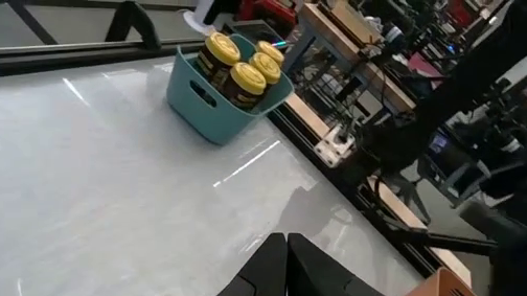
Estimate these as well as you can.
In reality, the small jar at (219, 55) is 5 cm wide.
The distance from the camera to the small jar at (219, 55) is 44 cm.
